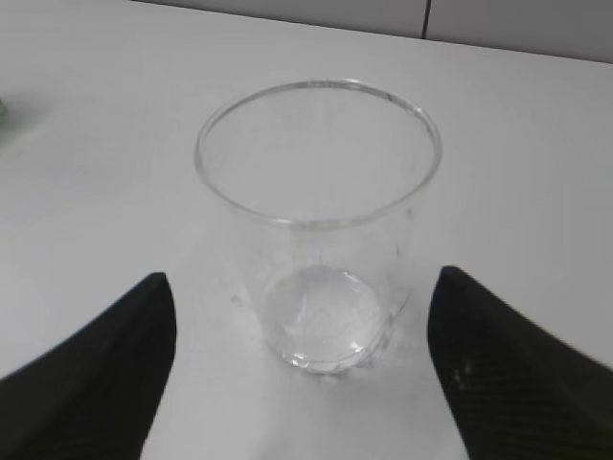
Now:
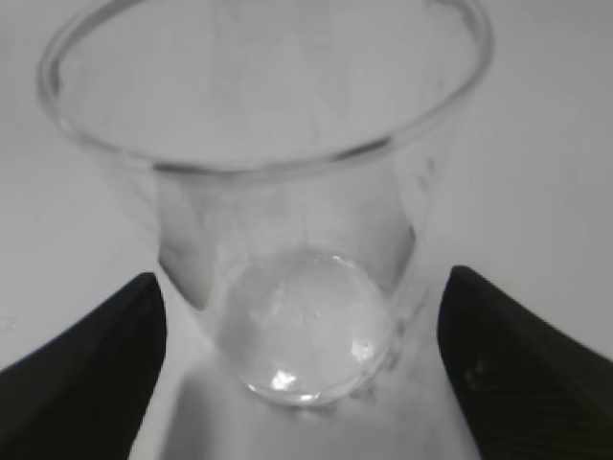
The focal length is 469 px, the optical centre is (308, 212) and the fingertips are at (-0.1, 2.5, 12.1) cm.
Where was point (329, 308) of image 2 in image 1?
[338, 307]
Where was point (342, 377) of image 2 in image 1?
[350, 353]
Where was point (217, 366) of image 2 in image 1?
[260, 342]
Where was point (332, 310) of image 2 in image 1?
[341, 309]
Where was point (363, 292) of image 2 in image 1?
[363, 297]
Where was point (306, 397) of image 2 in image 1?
[325, 366]
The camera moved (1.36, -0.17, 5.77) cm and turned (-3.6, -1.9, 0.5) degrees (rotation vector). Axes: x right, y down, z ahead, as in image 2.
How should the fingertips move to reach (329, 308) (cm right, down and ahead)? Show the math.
In image 1: (338, 307)
Lens distortion: small
Corrected for the turn = (338, 307) rotated by (3.6, 1.9, -0.5) degrees = (354, 277)
Parallax in y = 277 - 308 = -31 px
Pixels from centre = 277 - 212 = 65 px
Depth = (focal length * move down - pixels from centre * move ahead) / parallax = (469 * (-0.17) - 65 * 5.77) / (-31) = (-79.73 - 375.05) / (-31) = -454.78 / (-31) = 14.7 cm
Right of the camera = (x - centre x) * depth / focal length = (329 - 308) * 14.7 / 469 = 0.7 cm
Down from the camera = (y - centre y) * depth / focal length = (308 - 212) * 14.7 / 469 = 3.0 cm
Offset = (right, down, depth) - fingertips = (0.7, 3.0, 14.7) - (-0.1, 2.5, 12.1) = (0.8, 0.5, 2.6) cm
Between the fingers? no
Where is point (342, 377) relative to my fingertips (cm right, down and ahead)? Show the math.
In image 1: (350, 353)
Lens distortion: small
Corrected for the turn = (350, 353) rotated by (3.6, 1.9, -0.5) degrees = (366, 321)
Parallax in y = 321 - 377 = -56 px
Pixels from centre = 321 - 212 = 109 px
Depth = (focal length * move down - pixels from centre * move ahead) / parallax = (469 * (-0.17) - 109 * 5.77) / (-56) = (-79.73 - 628.93) / (-56) = -708.66 / (-56) = 12.7 cm
Right of the camera = (x - centre x) * depth / focal length = (342 - 308) * 12.7 / 469 = 0.9 cm
Down from the camera = (y - centre y) * depth / focal length = (377 - 212) * 12.7 / 469 = 4.5 cm
Offset = (right, down, depth) - fingertips = (0.9, 4.5, 12.7) - (-0.1, 2.5, 12.1) = (1.0, 2.0, 0.6) cm
Between the fingers? no
